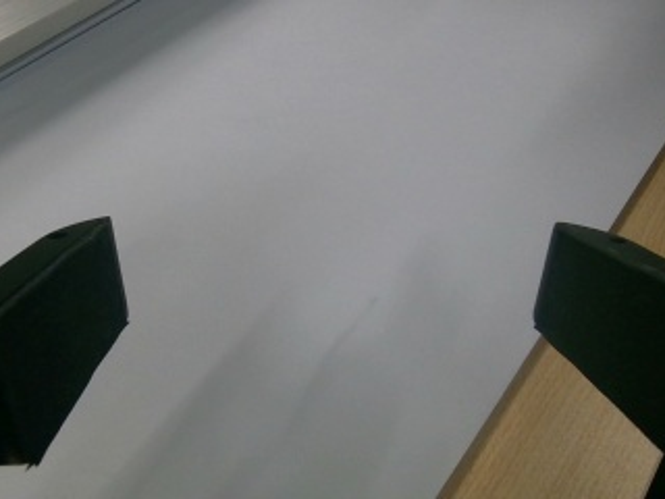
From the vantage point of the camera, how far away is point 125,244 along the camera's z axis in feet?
0.498

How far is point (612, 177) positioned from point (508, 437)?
10.9 cm

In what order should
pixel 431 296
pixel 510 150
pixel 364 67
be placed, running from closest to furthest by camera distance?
1. pixel 431 296
2. pixel 510 150
3. pixel 364 67

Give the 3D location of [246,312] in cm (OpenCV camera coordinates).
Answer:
(-2.7, 2.0, 14.1)

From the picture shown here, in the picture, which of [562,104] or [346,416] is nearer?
[346,416]

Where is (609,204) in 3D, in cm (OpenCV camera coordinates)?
(10.0, -1.6, 17.0)

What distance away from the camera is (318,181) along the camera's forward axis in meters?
0.169

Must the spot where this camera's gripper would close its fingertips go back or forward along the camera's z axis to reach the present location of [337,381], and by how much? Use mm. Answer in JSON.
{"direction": "forward", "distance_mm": 19}

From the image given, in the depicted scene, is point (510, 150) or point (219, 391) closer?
point (219, 391)

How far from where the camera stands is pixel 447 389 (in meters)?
0.131

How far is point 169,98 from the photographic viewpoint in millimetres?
190

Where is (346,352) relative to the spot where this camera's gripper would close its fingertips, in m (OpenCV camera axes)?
(0.002, 0.029, 0.024)

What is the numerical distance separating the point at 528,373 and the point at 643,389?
6.6 cm

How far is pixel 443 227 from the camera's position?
16.1cm

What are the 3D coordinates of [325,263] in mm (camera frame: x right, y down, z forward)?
(-3, 5, 151)

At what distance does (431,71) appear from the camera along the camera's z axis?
0.675 ft

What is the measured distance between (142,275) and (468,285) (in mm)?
107

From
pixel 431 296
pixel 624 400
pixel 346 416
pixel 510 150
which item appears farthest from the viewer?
pixel 510 150

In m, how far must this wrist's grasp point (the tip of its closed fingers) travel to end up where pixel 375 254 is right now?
0.044

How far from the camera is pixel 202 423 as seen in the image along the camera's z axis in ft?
0.403

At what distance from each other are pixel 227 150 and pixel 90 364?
0.113m

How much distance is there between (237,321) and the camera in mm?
139

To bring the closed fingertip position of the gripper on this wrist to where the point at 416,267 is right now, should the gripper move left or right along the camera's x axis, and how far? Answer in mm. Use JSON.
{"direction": "right", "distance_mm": 26}

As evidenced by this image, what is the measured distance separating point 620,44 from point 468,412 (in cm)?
19.5

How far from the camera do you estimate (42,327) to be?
6.8cm

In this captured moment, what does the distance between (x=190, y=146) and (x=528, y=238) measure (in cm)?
13.1

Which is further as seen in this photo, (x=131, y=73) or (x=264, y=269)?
(x=131, y=73)
